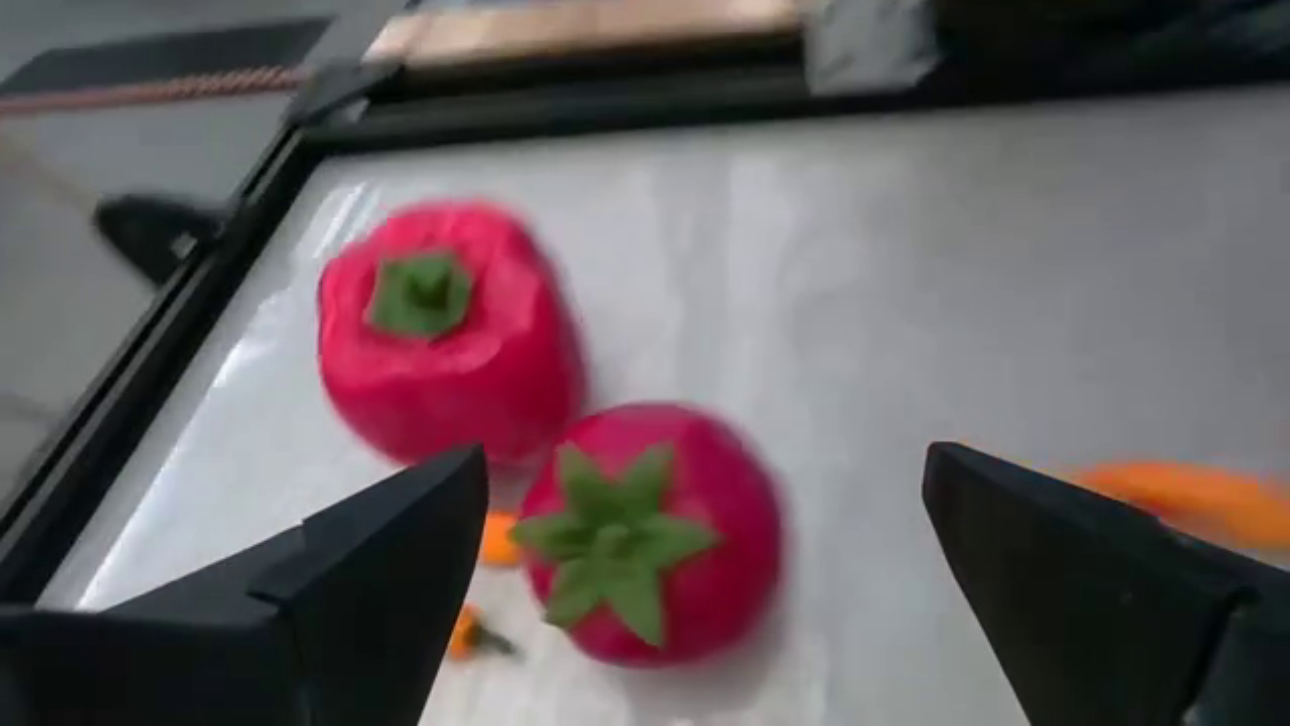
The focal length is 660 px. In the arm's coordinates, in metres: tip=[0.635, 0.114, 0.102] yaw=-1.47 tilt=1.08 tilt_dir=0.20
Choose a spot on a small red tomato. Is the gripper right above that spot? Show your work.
Small red tomato: pixel (650, 529)
Going straight down, the gripper lands at: (733, 592)
Error right in the picture ≈ -0.015 m
Error up in the picture ≈ 0.008 m
Picture right, in the arm's axes = (cos(yaw), sin(yaw)) = (cos(-1.47), sin(-1.47)) = (0.101, -0.995)
Picture up, in the arm's axes = (-sin(yaw), cos(yaw)) = (0.995, 0.101)
Move = error right × picture right + error up × picture up = -0.015 × (0.101, -0.995) + 0.008 × (0.995, 0.101) = (0.006, 0.016) m
Goal = tip + move = (0.635, 0.114) + (0.006, 0.016) = (0.641, 0.130) m
Distance to move = √(0.006² + 0.016²) = 0.017 m
Lined up (within 0.02 m)? 0.017 < 0.02, so yes
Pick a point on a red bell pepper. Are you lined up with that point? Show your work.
Red bell pepper: pixel (446, 331)
Going straight down, the gripper lands at: (733, 592)
Error right in the picture ≈ -0.066 m
Error up in the picture ≈ 0.061 m
Picture right, in the arm's axes = (cos(yaw), sin(yaw)) = (cos(-1.47), sin(-1.47)) = (0.101, -0.995)
Picture up, in the arm's axes = (-sin(yaw), cos(yaw)) = (0.995, 0.101)
Move = error right × picture right + error up × picture up = -0.066 × (0.101, -0.995) + 0.061 × (0.995, 0.101) = (0.054, 0.072) m
Goal = tip + move = (0.635, 0.114) + (0.054, 0.072) = (0.689, 0.186) m
Distance to move = √(0.054² + 0.072²) = 0.090 m
Lined up (within 0.02 m)? 0.090 ≥ 0.02, so no
